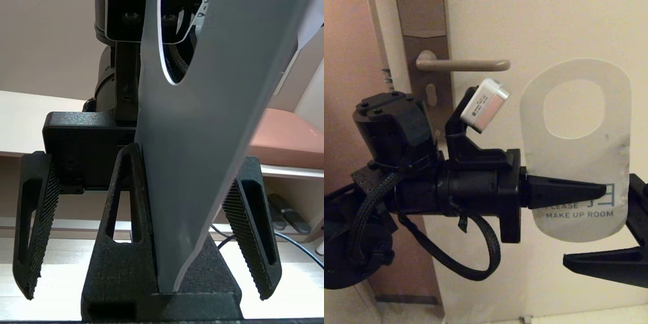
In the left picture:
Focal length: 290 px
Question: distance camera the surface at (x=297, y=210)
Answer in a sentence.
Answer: From the lens, the surface at (x=297, y=210) is about 5.4 feet away.

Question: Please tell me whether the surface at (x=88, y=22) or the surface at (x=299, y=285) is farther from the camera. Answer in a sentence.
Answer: For the surface at (x=88, y=22) versus the surface at (x=299, y=285), the deeper object is the surface at (x=299, y=285).

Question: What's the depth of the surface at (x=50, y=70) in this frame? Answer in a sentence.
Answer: Looking through the camera, the surface at (x=50, y=70) is about 4.0 feet away.

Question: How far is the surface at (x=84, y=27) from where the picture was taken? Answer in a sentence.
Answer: Relative to the camera, the surface at (x=84, y=27) sits at a depth of 3.7 feet.

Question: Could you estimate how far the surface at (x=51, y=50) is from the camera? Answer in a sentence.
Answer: The surface at (x=51, y=50) lies at roughly 3.8 feet from the camera.

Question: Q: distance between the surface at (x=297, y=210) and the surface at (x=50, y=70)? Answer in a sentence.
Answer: The surface at (x=297, y=210) and the surface at (x=50, y=70) are 4.6 feet apart.

